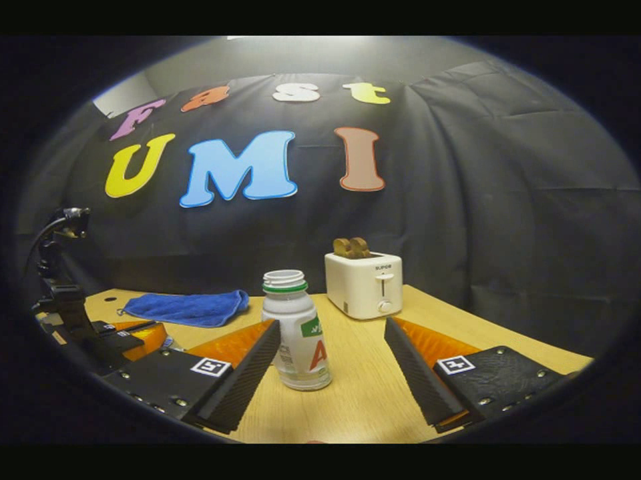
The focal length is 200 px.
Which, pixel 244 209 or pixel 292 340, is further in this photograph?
pixel 244 209

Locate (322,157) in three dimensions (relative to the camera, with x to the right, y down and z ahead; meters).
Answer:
(0.006, -0.298, 0.585)

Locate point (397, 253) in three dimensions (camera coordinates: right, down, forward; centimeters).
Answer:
(25.5, 4.5, 63.4)

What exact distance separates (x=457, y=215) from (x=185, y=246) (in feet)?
3.127

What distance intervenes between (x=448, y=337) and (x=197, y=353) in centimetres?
15.0

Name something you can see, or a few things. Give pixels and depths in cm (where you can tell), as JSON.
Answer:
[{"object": "water bottle", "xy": [296, 330]}, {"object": "wooden table", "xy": [358, 400], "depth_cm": 15.8}]

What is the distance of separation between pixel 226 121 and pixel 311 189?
1.640 feet

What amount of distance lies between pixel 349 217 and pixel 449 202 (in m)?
0.398

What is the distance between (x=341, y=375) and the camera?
0.218m

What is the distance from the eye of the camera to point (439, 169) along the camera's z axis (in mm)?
630

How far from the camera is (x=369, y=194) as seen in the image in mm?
619

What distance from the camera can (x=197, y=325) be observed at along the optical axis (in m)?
0.368

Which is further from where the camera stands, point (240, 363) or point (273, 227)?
point (273, 227)

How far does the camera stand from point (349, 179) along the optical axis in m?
0.604

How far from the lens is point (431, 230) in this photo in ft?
2.066

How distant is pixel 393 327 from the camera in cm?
11.9

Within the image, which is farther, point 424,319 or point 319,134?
point 319,134

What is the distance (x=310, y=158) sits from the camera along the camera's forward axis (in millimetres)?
583
